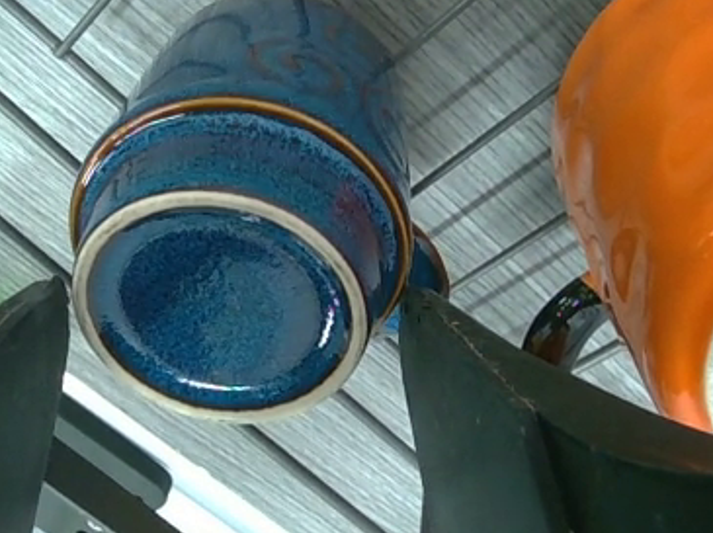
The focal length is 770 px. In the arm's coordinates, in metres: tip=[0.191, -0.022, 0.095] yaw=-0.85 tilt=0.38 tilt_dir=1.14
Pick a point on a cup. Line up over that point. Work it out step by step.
Cup: at (239, 221)
Going straight down, the gripper lands at: (231, 304)
Error right in the image: about 0.004 m
Error up in the image: about 0.029 m
Image right, in the arm's axes = (cos(yaw), sin(yaw)) = (cos(-0.85), sin(-0.85)) = (0.660, -0.751)
Image up, in the arm's axes = (-sin(yaw), cos(yaw)) = (0.751, 0.660)
Move = error right * image right + error up * image up = 0.004 * (0.660, -0.751) + 0.029 * (0.751, 0.660) = (0.024, 0.016) m
Goal = tip + move = (0.191, -0.022) + (0.024, 0.016) = (0.215, -0.006) m
Length of the move = sqrt(0.024^2 + 0.016^2) = 0.029 m
Already lined up (within 0.02 m)? 0.029 >= 0.02, so no
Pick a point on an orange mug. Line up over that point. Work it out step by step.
Orange mug: at (708, 139)
Going straight down, the gripper lands at: (231, 304)
Error right in the image: about 0.074 m
Error up in the image: about 0.043 m
Image right, in the arm's axes = (cos(yaw), sin(yaw)) = (cos(-0.85), sin(-0.85)) = (0.660, -0.751)
Image up, in the arm's axes = (-sin(yaw), cos(yaw)) = (0.751, 0.660)
Move = error right * image right + error up * image up = 0.074 * (0.660, -0.751) + 0.043 * (0.751, 0.660) = (0.081, -0.027) m
Goal = tip + move = (0.191, -0.022) + (0.081, -0.027) = (0.272, -0.049) m
Length of the move = sqrt(0.081^2 + (-0.027)^2) = 0.085 m
Already lined up (within 0.02 m)? 0.085 >= 0.02, so no
